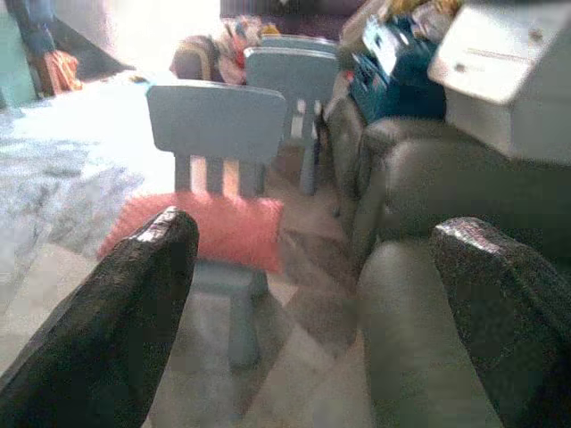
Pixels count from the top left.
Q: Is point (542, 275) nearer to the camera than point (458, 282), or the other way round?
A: point (542, 275)
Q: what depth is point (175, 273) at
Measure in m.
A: 0.085
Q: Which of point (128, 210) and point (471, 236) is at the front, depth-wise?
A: point (471, 236)
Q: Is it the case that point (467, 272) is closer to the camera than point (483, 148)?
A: yep
